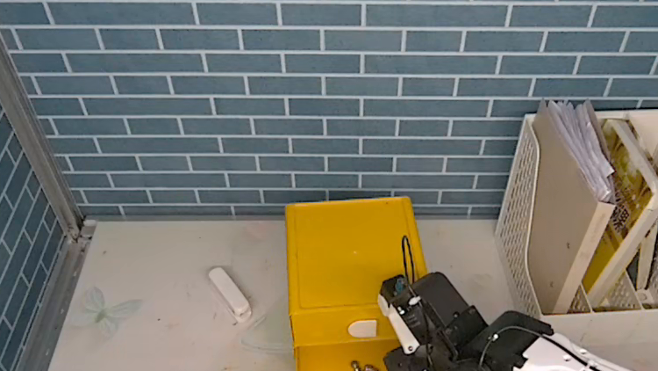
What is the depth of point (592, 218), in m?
0.845
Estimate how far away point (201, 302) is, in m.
1.108
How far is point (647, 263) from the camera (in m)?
1.068
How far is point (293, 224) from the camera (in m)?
0.920
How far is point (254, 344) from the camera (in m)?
1.063
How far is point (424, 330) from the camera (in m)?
0.677
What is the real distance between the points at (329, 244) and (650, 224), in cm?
46.8
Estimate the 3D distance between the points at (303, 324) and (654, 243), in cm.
59.0
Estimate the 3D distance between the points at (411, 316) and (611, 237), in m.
0.462
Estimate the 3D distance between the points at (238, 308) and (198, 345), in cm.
8.7
